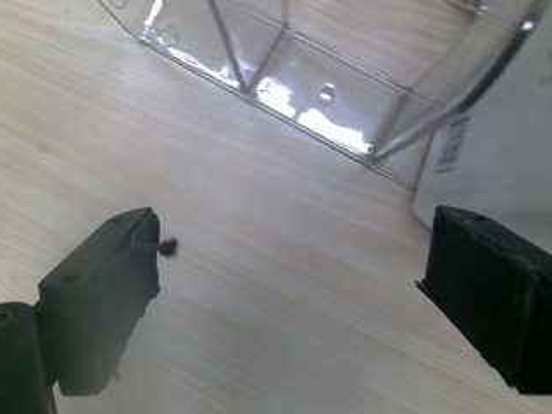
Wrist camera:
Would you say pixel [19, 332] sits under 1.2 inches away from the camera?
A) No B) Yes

A)

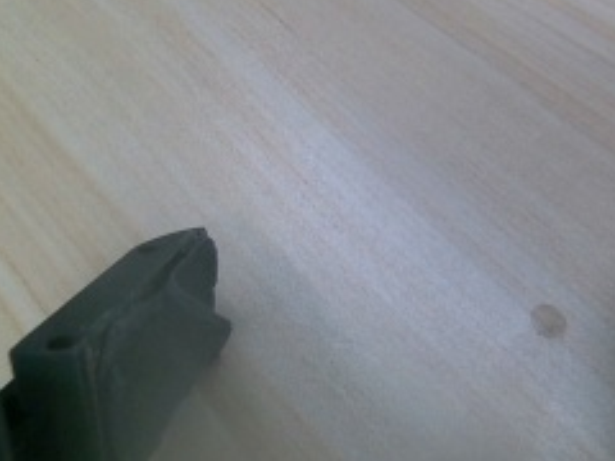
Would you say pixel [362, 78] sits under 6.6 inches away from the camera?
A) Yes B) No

A)

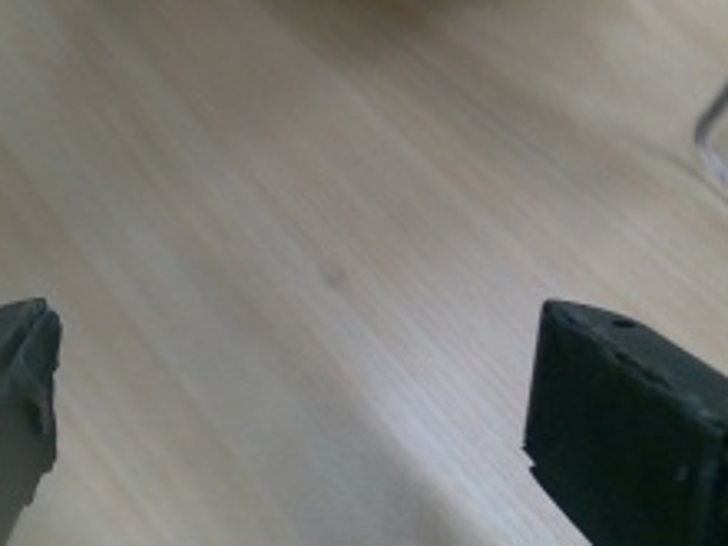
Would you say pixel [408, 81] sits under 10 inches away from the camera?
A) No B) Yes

B)

